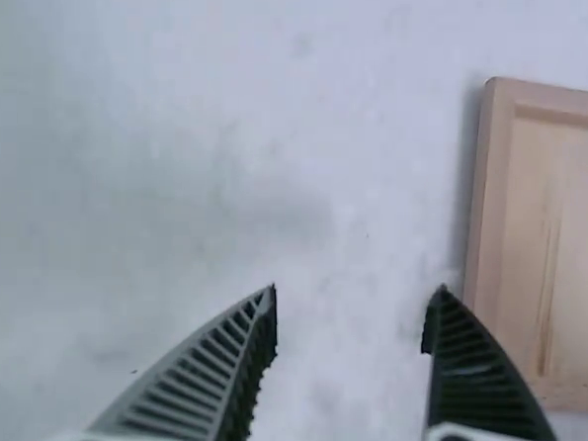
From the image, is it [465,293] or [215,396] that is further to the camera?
[465,293]

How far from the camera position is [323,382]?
0.158m

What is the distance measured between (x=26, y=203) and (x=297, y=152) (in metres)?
0.094

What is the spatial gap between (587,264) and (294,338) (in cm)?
11.0

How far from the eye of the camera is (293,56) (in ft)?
0.518

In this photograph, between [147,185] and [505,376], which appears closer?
[505,376]

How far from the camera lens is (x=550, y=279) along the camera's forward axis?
16.0 centimetres

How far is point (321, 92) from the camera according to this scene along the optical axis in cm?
15.8

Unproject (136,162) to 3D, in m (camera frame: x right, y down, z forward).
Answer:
(-0.054, -0.020, 0.155)

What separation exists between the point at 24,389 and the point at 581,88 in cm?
22.4

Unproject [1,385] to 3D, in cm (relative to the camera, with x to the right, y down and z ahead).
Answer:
(-9.9, 5.6, 15.2)

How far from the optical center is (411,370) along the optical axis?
16.0 cm

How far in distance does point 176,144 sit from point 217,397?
0.095 meters

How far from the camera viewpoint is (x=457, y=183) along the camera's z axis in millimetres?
161

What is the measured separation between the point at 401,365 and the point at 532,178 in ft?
0.269

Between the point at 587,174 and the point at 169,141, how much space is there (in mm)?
150

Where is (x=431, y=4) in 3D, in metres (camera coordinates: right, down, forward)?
(0.049, -0.078, 0.161)

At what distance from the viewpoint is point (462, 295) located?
0.524ft

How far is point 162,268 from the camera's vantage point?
0.509 feet

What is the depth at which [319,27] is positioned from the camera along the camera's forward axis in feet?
0.520
